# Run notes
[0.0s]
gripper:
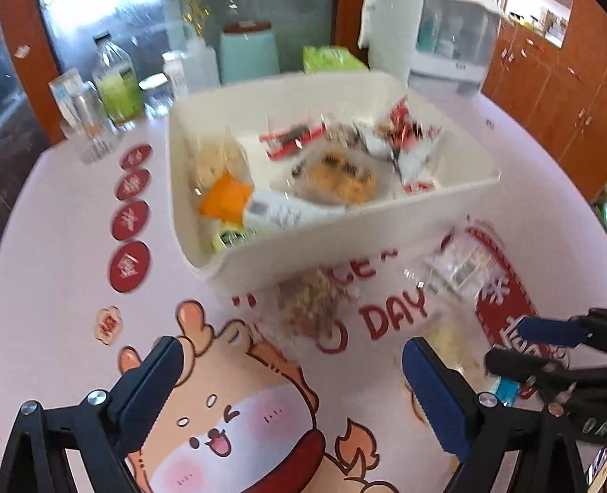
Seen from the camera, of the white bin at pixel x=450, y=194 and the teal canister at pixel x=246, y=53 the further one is the teal canister.
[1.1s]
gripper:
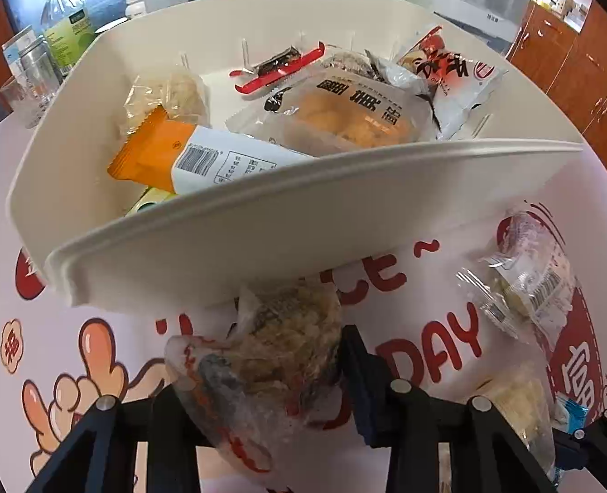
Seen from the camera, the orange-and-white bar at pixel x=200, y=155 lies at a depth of 4.9 inches.
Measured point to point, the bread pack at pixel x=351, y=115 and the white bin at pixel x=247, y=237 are 4.1 inches apart.
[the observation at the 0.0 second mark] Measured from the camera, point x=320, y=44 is 20.8 inches away.
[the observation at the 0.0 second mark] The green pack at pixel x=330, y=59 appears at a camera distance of 16.5 inches.
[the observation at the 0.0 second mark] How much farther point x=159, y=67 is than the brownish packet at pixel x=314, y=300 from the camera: 8.6 inches.
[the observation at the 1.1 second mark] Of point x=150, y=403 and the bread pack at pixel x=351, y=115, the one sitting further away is the bread pack at pixel x=351, y=115.
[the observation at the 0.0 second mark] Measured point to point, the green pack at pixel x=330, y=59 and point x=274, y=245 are 16.4 inches apart.
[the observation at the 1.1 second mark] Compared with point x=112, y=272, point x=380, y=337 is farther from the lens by 2.7 inches.
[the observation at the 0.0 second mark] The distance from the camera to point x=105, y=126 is 14.8 inches.
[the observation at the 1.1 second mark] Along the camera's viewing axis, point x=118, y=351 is 4.6 inches out.
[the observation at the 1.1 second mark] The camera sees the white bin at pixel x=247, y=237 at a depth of 3.1 inches.
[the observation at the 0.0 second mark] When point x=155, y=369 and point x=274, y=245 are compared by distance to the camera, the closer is point x=155, y=369.
